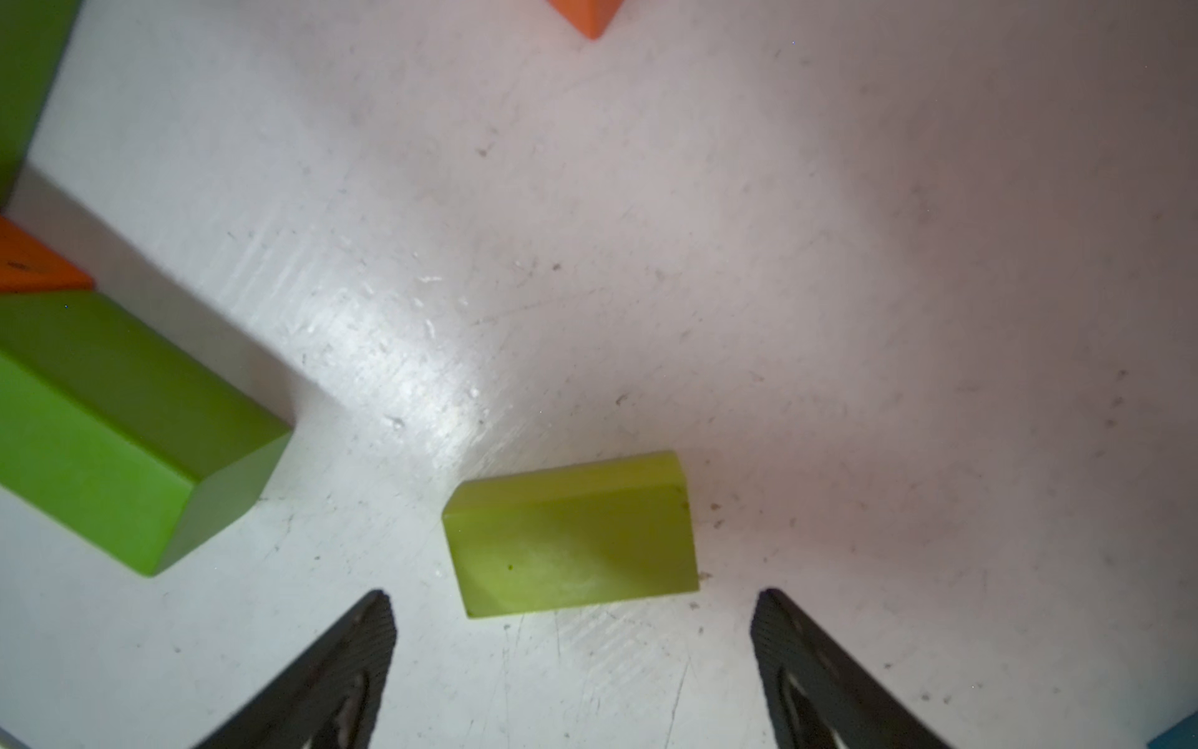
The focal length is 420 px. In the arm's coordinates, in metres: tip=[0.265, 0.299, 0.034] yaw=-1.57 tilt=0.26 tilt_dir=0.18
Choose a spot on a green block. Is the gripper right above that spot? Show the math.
Green block: pixel (580, 534)
Where the gripper would land: (586, 578)
Error right in the image ≈ -0.001 m
Error up in the image ≈ 0.012 m
Image right, in the arm's axes = (cos(yaw), sin(yaw)) = (cos(-1.57), sin(-1.57)) = (0.001, -1.000)
Image up, in the arm's axes = (-sin(yaw), cos(yaw)) = (1.000, 0.001)
Move = error right · image right + error up · image up = -0.001 · (0.001, -1.000) + 0.012 · (1.000, 0.001) = (0.012, 0.001) m
Target = tip + move = (0.265, 0.299) + (0.012, 0.001) = (0.277, 0.300) m
Length of the move = √(0.012² + 0.001²) = 0.012 m
Lined up (within 0.02 m)? 0.012 < 0.02, so yes
